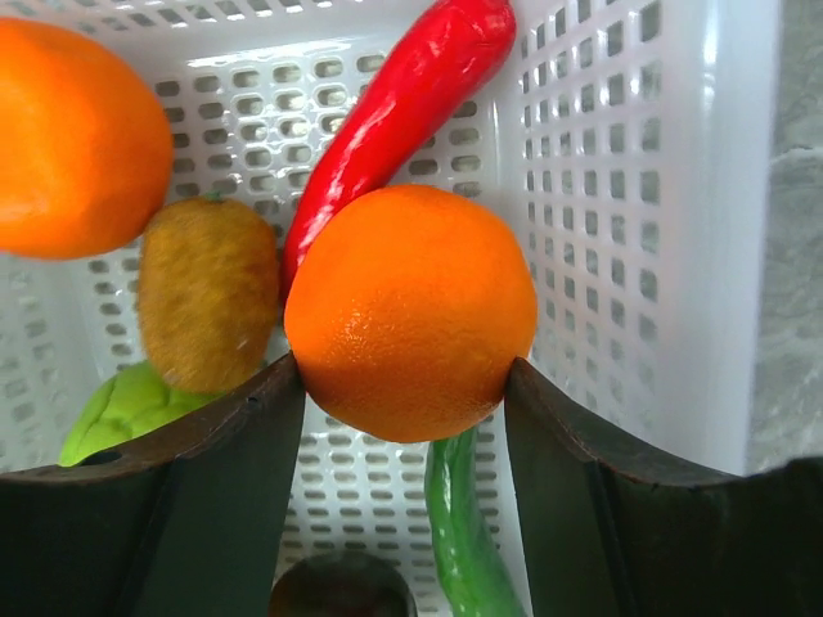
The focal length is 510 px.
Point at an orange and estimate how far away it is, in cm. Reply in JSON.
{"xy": [409, 310], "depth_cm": 12.4}
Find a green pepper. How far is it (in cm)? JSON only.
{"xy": [463, 527], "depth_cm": 20.0}
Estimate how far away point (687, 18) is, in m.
0.085
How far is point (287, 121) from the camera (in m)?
0.190
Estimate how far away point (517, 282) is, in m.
0.136
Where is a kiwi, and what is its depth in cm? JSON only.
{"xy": [207, 289], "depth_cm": 16.3}
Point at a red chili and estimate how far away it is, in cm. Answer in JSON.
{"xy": [392, 108], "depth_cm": 15.4}
